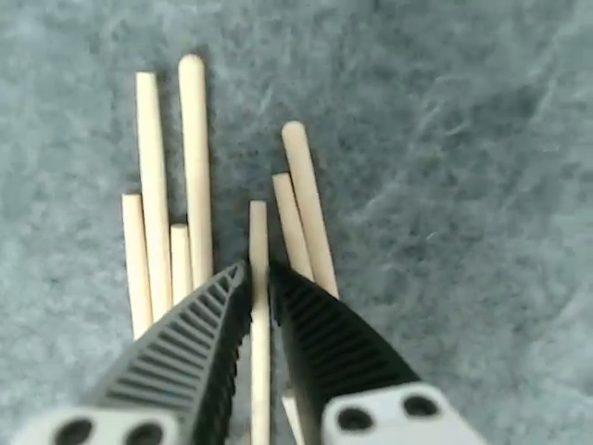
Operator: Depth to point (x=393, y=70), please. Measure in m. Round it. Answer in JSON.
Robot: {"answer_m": 0.10}
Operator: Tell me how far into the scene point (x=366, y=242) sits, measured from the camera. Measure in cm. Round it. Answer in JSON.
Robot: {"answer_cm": 12}
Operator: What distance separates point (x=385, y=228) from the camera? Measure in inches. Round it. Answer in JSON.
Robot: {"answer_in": 5}
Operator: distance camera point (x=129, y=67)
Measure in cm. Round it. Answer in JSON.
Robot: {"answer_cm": 10}
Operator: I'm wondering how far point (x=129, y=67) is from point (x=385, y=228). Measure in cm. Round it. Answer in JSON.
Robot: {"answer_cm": 8}
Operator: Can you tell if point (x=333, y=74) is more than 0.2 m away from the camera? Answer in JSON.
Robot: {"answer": false}
